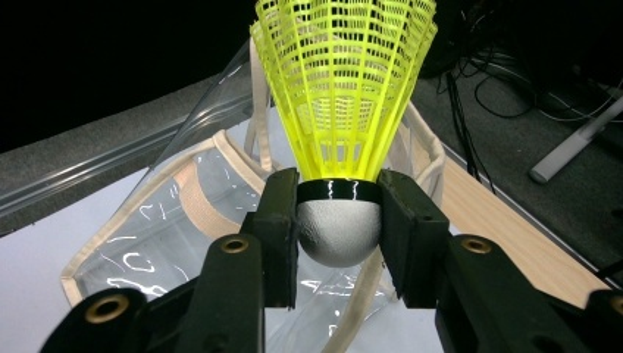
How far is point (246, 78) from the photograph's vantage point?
0.266 metres

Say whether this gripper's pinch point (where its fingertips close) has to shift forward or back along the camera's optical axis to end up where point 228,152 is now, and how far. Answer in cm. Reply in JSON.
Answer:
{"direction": "forward", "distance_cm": 14.6}

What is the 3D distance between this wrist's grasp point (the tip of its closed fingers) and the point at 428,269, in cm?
4.5

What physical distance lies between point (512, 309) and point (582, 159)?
165.7cm

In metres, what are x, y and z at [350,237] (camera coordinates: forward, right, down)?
(0.085, 0.011, 0.016)

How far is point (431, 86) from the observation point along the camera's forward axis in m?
1.516

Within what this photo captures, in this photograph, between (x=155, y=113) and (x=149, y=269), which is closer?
(x=149, y=269)

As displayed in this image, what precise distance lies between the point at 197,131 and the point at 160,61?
0.957 metres

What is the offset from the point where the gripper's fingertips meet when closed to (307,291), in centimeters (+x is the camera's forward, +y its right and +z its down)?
(20.6, -1.2, 10.9)

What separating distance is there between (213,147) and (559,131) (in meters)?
1.622

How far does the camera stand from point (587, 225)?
1131mm

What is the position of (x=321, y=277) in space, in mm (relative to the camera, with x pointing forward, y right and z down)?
(328, 10, 104)

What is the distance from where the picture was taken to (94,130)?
1258 mm

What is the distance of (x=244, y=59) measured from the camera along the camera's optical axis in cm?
25.1

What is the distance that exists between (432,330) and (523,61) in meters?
1.742

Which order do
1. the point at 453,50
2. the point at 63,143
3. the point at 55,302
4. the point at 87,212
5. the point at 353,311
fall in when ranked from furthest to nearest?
the point at 453,50 → the point at 63,143 → the point at 87,212 → the point at 55,302 → the point at 353,311

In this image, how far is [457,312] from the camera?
0.212 ft

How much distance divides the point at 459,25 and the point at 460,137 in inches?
23.20

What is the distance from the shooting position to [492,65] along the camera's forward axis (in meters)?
1.608

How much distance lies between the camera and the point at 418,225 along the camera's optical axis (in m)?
0.072

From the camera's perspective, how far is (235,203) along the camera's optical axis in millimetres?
367

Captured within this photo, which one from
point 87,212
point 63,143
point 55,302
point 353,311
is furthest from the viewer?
point 63,143

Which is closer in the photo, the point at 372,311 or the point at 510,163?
the point at 372,311

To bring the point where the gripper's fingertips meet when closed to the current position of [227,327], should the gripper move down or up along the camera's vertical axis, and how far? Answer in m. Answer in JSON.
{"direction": "down", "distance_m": 0.016}

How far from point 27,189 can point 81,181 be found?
0.167m

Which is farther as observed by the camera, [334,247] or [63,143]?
[63,143]

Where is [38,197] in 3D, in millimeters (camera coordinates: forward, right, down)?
(1074, -922, 74)
